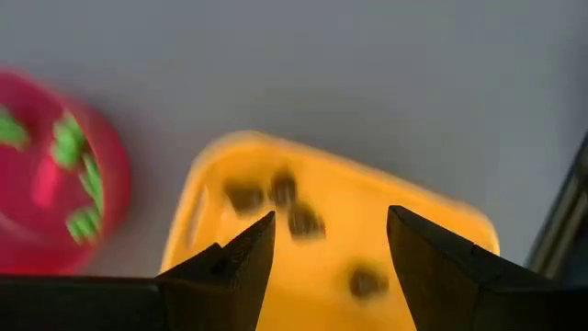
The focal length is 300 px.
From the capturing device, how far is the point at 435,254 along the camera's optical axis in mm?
73

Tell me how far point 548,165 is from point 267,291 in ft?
0.686

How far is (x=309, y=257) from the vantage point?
200 mm

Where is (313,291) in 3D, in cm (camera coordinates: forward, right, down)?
(20.2, 1.2, 8.3)

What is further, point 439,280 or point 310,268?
point 310,268

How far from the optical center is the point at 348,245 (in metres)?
0.200

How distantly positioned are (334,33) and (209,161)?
0.114 meters

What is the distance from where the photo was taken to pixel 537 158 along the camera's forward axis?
202 millimetres

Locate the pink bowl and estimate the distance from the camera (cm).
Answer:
(55, 175), 18.7 cm

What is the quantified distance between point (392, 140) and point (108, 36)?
0.188m

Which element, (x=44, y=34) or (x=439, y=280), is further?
(x=44, y=34)

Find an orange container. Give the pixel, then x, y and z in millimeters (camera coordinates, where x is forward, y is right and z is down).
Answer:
[322, 211], at (196, 17, 28)

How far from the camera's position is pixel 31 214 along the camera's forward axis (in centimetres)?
19.0

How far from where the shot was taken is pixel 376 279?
0.195 metres

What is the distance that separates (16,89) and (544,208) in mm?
339

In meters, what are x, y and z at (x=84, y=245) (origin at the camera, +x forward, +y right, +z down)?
(0.174, -0.125, 0.046)

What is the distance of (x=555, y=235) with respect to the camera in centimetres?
20.9

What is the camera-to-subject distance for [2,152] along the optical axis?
0.182 m
